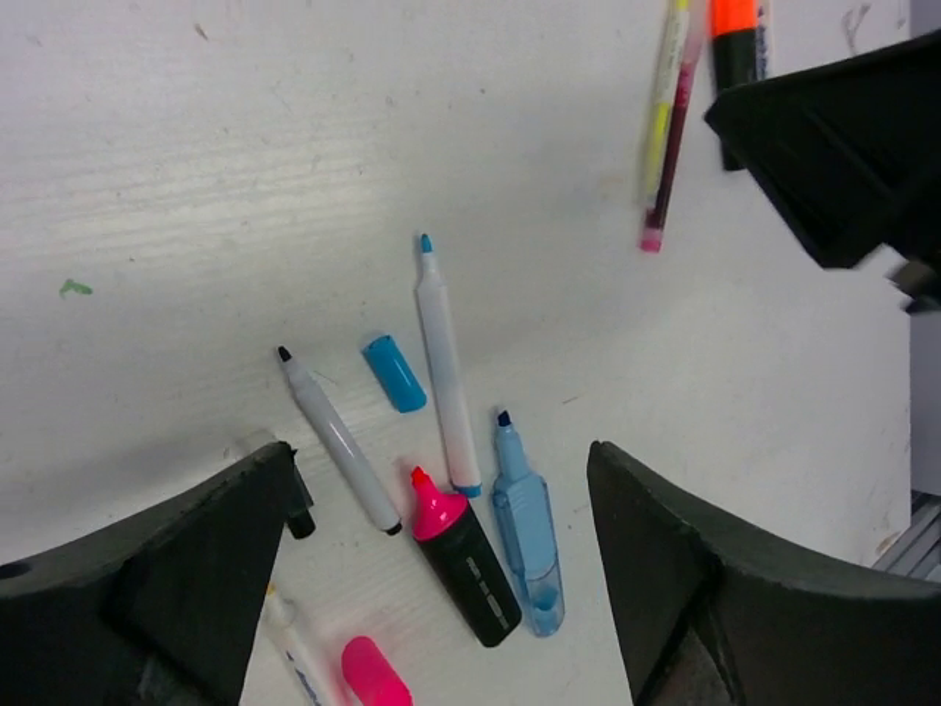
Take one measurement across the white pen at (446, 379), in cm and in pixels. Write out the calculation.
Actual span ≈ 11.1 cm
Edge pixels: (420, 234), (467, 496)
Apparent span = √((467 - 420)² + (496 - 234)²) = 266 px
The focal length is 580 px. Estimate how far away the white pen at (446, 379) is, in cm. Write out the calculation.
Distance from the camera = focal length · actual span / apparent span = 580 · 11.1 / 266 = 24.2 cm
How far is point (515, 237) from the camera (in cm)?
25.5
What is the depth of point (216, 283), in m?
0.19
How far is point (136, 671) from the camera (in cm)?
7.5
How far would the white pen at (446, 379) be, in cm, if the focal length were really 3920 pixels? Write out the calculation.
Distance from the camera = focal length · actual span / apparent span = 3920 · 11.1 / 266 = 163.6 cm
